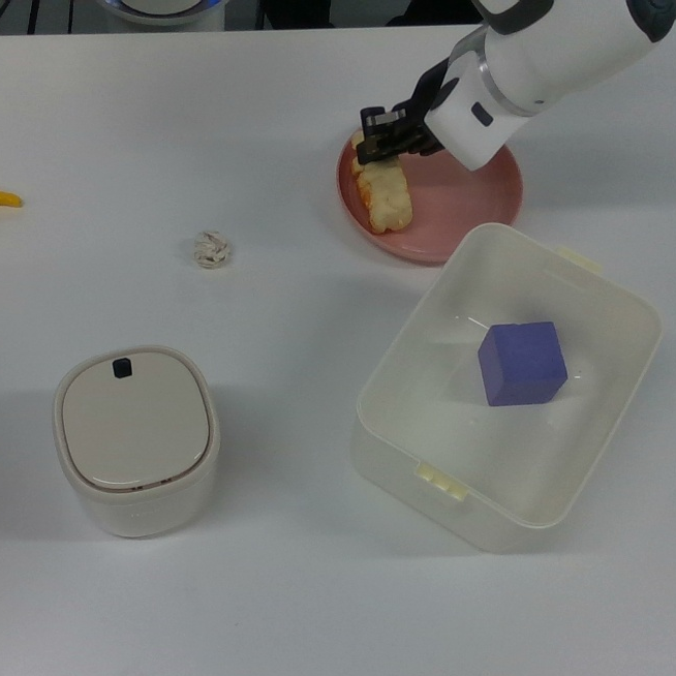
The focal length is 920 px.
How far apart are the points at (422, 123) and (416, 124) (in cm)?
2.0
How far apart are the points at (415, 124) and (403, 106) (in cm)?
1.9
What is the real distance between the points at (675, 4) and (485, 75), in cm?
14.5
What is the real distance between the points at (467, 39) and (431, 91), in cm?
5.6
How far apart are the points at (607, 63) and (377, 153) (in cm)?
27.9
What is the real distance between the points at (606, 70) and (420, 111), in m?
0.180
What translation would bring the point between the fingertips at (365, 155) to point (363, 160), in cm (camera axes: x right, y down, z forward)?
-0.4, 0.8, -1.1
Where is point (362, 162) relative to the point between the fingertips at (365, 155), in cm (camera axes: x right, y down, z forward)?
-0.5, 1.0, -1.1
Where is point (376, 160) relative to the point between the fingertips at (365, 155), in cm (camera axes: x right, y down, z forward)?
1.0, 0.8, -1.1
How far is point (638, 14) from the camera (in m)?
0.650
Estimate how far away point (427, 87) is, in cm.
82.6
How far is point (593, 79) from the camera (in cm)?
71.2
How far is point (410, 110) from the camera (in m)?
0.846
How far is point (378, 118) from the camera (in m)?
0.865
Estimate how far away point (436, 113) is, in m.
0.754
